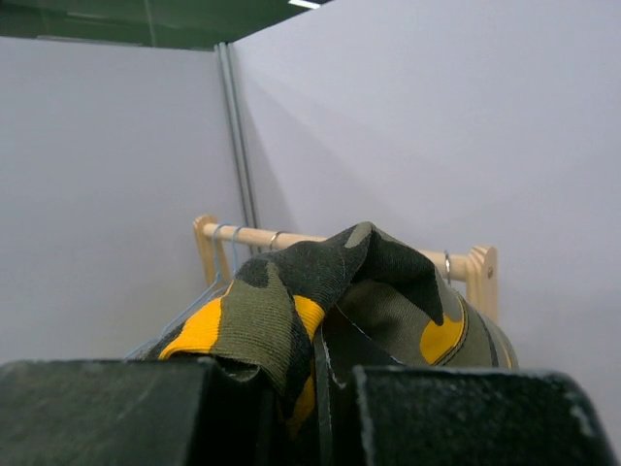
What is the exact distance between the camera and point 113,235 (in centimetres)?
74.9

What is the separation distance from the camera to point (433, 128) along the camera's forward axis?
60.8cm

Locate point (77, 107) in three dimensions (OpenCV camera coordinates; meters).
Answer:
(-0.422, -0.233, 0.681)

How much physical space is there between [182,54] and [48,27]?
262.8 centimetres

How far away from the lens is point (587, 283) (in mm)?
518

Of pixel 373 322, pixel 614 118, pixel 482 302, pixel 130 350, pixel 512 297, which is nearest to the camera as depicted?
pixel 373 322

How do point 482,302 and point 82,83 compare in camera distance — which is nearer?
point 482,302

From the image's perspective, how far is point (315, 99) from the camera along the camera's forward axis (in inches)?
29.53

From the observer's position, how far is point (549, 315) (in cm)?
56.1

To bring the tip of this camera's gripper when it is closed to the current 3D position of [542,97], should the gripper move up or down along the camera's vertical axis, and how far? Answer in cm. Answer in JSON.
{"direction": "up", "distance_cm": 20.4}

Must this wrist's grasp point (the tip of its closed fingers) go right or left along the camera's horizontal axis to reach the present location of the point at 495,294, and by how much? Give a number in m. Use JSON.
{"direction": "right", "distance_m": 0.208}

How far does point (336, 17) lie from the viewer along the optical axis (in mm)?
669

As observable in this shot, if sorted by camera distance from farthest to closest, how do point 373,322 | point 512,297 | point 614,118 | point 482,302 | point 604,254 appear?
1. point 512,297
2. point 604,254
3. point 614,118
4. point 482,302
5. point 373,322

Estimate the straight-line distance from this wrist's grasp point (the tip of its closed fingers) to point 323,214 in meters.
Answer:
0.673

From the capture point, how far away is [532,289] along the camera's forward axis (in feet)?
1.869

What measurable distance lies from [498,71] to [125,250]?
2.401ft

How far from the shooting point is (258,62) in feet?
2.716

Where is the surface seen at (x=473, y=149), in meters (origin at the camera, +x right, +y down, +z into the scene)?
(0.248, -0.131, 0.575)

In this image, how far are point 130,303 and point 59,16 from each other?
9.363ft

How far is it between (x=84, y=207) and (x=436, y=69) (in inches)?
26.05

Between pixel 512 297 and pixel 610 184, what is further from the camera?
pixel 512 297

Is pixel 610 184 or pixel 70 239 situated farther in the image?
pixel 70 239

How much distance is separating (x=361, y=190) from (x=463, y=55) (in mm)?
284

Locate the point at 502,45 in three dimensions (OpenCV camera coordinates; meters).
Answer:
(0.262, -0.261, 0.513)

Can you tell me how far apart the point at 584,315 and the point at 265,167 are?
2.224 feet

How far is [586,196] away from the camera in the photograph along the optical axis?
0.493 meters

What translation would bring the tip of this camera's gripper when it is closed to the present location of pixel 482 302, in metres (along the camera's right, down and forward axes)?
(0.183, 0.049, 0.246)
